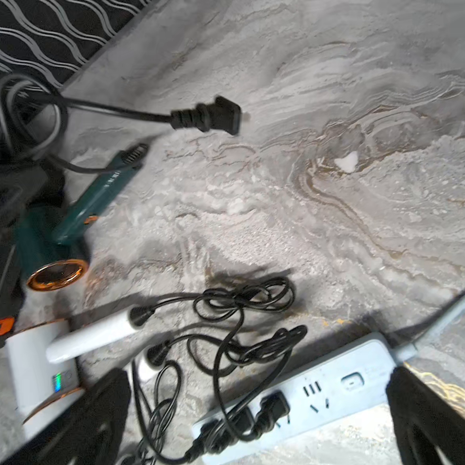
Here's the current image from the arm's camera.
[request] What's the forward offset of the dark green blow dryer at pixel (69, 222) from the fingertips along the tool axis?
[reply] 287 millimeters
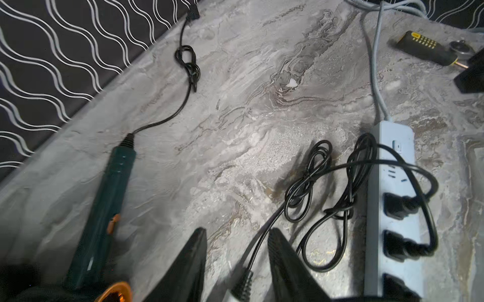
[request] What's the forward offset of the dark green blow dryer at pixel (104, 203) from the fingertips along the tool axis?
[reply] 104 millimeters
